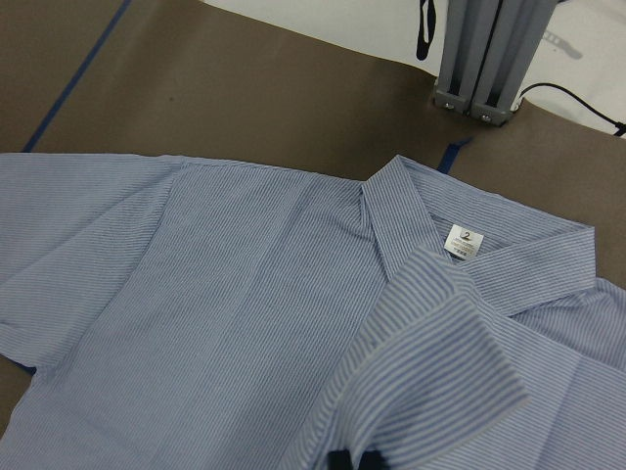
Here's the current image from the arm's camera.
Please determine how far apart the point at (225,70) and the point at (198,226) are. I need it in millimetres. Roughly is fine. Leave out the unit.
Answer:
166
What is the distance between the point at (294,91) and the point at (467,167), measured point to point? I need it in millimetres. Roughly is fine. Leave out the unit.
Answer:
178
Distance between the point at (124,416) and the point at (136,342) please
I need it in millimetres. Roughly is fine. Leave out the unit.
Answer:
60
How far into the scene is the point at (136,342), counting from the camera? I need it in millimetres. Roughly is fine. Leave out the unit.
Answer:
392
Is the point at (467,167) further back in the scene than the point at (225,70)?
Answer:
no
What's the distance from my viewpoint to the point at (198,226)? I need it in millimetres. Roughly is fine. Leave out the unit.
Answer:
413
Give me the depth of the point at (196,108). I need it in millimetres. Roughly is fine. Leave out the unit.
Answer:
452
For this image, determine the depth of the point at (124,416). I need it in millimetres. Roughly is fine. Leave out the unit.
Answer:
375
